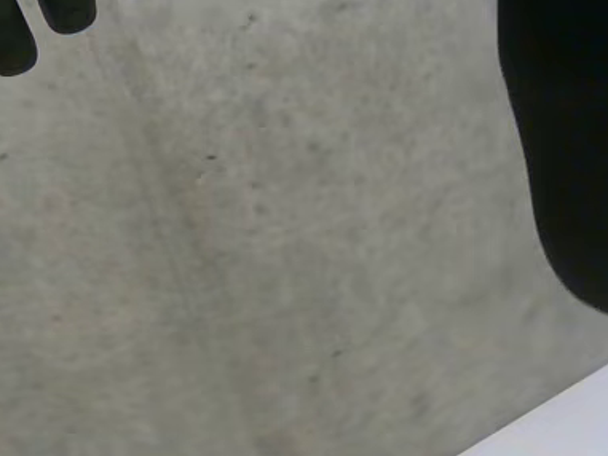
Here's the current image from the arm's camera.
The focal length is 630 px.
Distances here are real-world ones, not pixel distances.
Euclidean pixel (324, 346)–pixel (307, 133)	0.25 m
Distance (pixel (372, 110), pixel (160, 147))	0.28 m
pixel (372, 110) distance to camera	0.79 m
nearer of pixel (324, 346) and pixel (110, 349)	pixel (110, 349)
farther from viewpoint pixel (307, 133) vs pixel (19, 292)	pixel (307, 133)
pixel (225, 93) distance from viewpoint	0.72 m
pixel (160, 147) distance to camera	0.67 m
